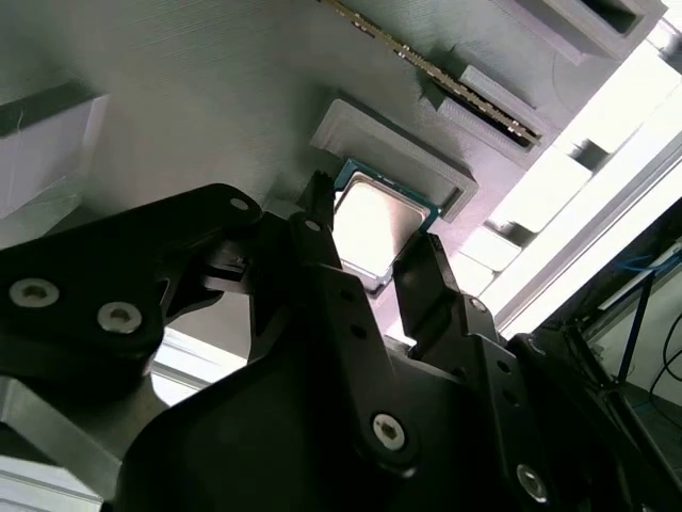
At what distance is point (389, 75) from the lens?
0.452ft

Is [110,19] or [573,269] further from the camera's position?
[573,269]

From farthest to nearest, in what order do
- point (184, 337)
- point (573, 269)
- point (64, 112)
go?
point (184, 337) → point (573, 269) → point (64, 112)

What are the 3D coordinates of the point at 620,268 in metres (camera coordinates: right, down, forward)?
(0.760, 0.040, 1.131)

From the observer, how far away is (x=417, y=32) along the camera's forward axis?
0.429 ft

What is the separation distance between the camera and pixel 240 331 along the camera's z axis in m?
0.202

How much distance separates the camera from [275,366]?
0.244 feet

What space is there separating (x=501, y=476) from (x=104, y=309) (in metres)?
0.068

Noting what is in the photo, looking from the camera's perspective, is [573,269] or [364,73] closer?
[364,73]

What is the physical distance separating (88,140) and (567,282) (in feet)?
0.672

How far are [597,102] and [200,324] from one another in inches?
7.37

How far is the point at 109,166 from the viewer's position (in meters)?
0.158

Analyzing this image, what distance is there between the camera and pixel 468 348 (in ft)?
0.330

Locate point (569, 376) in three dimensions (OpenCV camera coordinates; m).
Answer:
(0.057, 0.030, 0.104)

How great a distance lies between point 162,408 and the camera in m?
0.067

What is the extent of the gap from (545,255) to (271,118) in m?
0.129

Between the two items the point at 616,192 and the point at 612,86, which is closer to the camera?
the point at 612,86

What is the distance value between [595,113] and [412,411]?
133 mm

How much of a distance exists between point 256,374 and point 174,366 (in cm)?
17.7

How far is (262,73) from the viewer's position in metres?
0.139

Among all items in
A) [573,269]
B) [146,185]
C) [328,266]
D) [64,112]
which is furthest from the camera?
[573,269]

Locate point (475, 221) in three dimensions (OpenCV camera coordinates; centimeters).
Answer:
(5.4, -1.3, 16.7)

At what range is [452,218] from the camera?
0.498 ft
